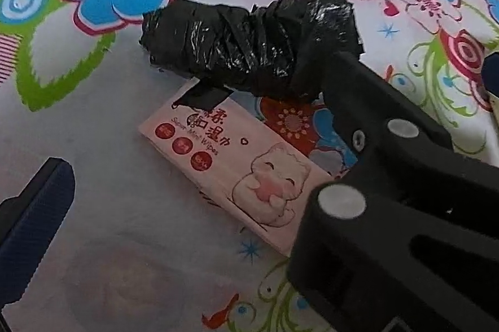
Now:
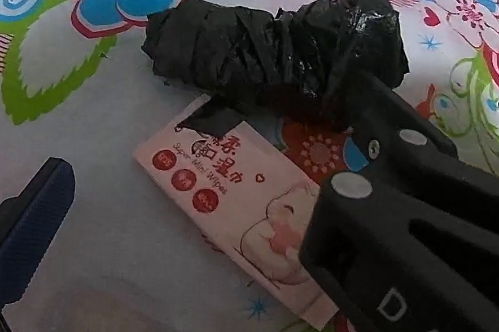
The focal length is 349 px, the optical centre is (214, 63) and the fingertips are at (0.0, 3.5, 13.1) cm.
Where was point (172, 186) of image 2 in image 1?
[173, 151]
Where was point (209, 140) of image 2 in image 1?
[201, 113]
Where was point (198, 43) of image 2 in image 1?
[188, 36]
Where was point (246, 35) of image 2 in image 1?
[228, 28]
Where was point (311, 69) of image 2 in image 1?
[282, 53]
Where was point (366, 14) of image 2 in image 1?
[324, 6]
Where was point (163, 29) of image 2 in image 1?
[157, 25]
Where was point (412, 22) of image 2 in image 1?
[373, 13]
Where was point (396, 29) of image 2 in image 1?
[350, 18]
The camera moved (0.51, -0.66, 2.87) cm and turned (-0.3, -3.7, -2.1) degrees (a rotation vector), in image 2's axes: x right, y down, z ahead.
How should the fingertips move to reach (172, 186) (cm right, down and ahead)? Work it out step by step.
Same point in image 1: (173, 151)
Lens distortion: small
With the camera's turn undone = (173, 151) rotated by (0.3, 3.7, 2.1) degrees = (193, 147)
Parallax in y = 147 - 186 = -39 px
Pixels from centre = 147 - 63 = 84 px
Depth = (focal length × move down - pixels from centre × move ahead) / parallax = (349 × (-0.66) - 84 × 2.87) / (-39) = (-230.34 - 241.08) / (-39) = -471.42 / (-39) = 12.1 cm
Right of the camera ≈ -1.5 cm
Down from the camera ≈ 4.5 cm
From the fingertips = (right, down, depth) - fingertips = (-1.5, 4.5, 12.1) - (0.0, 3.5, 13.1) = (-1.5, 1.0, -1.0) cm
If I closed now, would that point be between the fingertips? yes
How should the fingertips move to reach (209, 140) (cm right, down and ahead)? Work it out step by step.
Same point in image 1: (201, 113)
Lens distortion: small
With the camera's turn undone = (201, 113) rotated by (0.3, 3.7, 2.1) degrees = (222, 111)
Parallax in y = 111 - 140 = -29 px
Pixels from centre = 111 - 63 = 48 px
Depth = (focal length × move down - pixels from centre × move ahead) / parallax = (349 × (-0.66) - 48 × 2.87) / (-29) = (-230.34 - 137.76) / (-29) = -368.1 / (-29) = 12.7 cm
Right of the camera = (x - centre x) × depth / focal length = (209 - 214) × 12.7 / 349 = -0.2 cm
Down from the camera = (y - centre y) × depth / focal length = (140 - 63) × 12.7 / 349 = 2.8 cm
From the fingertips = (right, down, depth) - fingertips = (-0.2, 2.8, 12.7) - (0.0, 3.5, 13.1) = (-0.2, -0.7, -0.4) cm
If I closed now, would that point be between the fingertips? yes
